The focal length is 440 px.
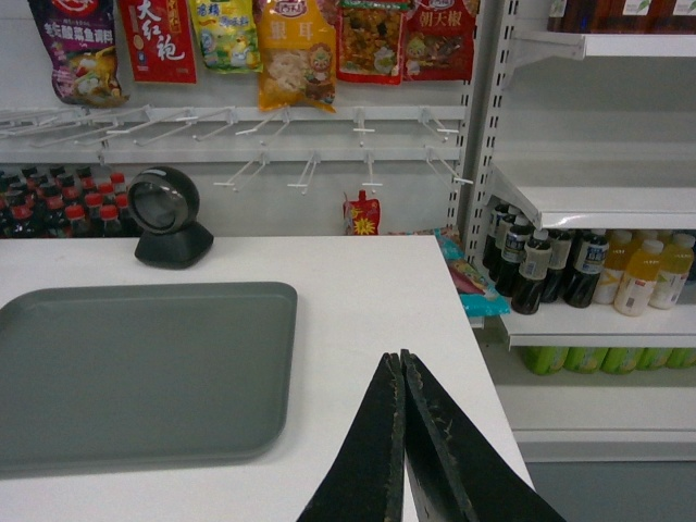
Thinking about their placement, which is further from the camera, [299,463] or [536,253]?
[536,253]

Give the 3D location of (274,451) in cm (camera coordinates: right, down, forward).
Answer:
(-6.9, 15.8, 37.0)

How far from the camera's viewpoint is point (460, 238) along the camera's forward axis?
1.265 meters

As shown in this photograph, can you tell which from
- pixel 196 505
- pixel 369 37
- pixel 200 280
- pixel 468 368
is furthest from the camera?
pixel 369 37

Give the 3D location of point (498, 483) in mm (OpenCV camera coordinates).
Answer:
(21, 32, 64)

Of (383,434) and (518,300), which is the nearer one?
(383,434)

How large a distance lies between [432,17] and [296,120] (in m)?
0.372

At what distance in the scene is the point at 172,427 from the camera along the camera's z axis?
0.388 meters

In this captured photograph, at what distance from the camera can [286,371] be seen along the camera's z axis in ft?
1.439

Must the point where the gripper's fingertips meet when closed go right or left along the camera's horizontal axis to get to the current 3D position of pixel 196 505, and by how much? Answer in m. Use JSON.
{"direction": "left", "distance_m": 0.132}

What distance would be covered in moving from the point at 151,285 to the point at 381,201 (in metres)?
0.727

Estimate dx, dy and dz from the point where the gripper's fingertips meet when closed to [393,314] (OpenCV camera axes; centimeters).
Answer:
(3.8, 3.6, 43.8)

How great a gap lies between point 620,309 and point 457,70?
680 millimetres

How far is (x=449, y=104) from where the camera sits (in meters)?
1.047

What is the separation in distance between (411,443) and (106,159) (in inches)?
47.91

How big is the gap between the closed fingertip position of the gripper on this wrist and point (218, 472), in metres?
0.316

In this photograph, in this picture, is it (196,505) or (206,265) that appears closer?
(196,505)

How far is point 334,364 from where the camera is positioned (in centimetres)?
46.1

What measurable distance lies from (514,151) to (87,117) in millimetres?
1041

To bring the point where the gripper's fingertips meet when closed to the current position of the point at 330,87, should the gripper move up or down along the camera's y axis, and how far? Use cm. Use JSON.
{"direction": "up", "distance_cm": 42.4}

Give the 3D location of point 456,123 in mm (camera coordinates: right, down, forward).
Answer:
(249, -357, 1074)

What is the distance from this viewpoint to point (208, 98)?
1.017 metres

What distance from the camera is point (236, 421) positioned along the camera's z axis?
1.292 ft

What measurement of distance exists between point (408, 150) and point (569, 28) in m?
0.419

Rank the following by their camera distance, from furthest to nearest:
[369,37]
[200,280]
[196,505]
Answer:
[369,37] → [200,280] → [196,505]

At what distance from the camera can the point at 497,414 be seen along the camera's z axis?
409mm

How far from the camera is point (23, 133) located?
1.030 meters
